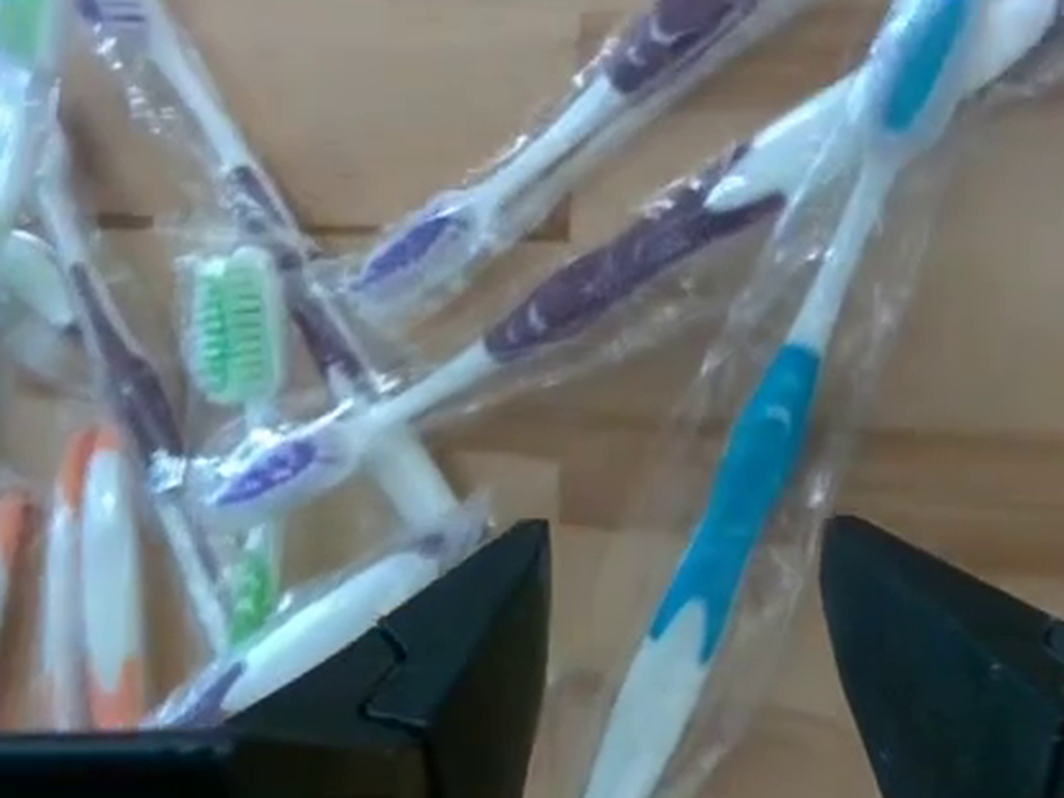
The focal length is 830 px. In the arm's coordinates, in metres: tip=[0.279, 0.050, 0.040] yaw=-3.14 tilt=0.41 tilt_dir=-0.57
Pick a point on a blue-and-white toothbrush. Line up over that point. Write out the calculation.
Blue-and-white toothbrush: at (765, 440)
Spot straight below the gripper: (766, 491)
Gap right in the image ≈ -0.001 m
Gap up in the image ≈ 0.009 m
Image right, in the arm's axes = (cos(yaw), sin(yaw)) = (cos(-3.14), sin(-3.14)) = (-1.000, -0.002)
Image up, in the arm's axes = (-sin(yaw), cos(yaw)) = (0.002, -1.000)
Move = gap right * image right + gap up * image up = -0.001 * (-1.000, -0.002) + 0.009 * (0.002, -1.000) = (0.001, -0.009) m
New position = tip + move = (0.279, 0.050) + (0.001, -0.009) = (0.280, 0.041) m
Length of the move = sqrt(0.001^2 + (-0.009)^2) = 0.009 m
Lined up before the move (within 0.02 m)? 0.009 < 0.02, so yes
